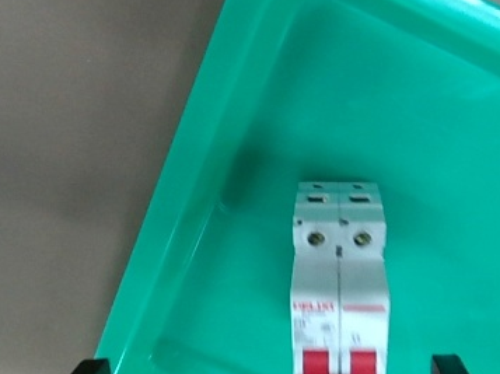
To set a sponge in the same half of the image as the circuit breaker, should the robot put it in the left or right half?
right

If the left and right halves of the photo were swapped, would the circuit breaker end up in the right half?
no

